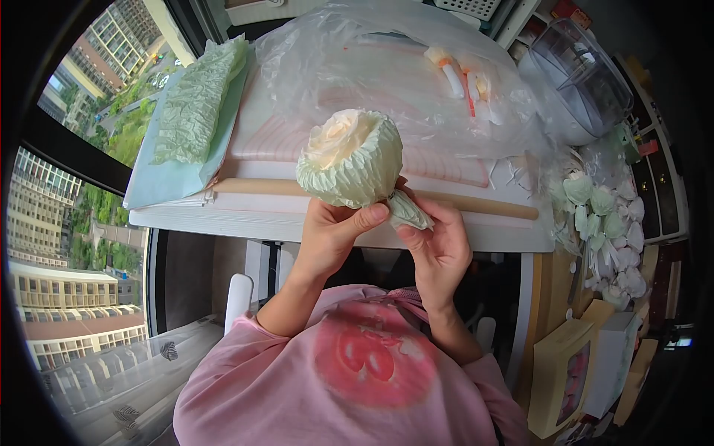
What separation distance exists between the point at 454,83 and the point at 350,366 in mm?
457

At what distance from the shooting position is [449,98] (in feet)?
1.082

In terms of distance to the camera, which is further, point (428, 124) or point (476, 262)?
point (476, 262)

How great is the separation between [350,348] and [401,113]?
0.309 m

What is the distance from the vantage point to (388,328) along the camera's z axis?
13.72 inches

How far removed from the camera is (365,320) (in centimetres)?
35.7

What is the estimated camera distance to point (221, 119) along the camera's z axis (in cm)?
30.2

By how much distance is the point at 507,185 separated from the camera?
1.020ft

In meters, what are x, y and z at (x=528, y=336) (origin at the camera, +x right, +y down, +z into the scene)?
(0.332, 0.216, 0.313)

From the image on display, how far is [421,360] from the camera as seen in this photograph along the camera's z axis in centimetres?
23.2

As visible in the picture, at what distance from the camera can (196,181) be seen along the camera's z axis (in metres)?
0.268

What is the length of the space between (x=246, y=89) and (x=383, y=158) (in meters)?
0.341

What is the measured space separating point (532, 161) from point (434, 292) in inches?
11.96

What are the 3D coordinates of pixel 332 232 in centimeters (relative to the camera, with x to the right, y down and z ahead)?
(-2.1, 0.6, 19.2)

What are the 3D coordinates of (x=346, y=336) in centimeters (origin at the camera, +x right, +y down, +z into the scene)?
(-1.4, 13.7, 26.1)

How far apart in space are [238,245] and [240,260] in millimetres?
82

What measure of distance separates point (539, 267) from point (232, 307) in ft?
1.974

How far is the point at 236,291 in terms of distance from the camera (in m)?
0.396

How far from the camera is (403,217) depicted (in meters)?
0.186
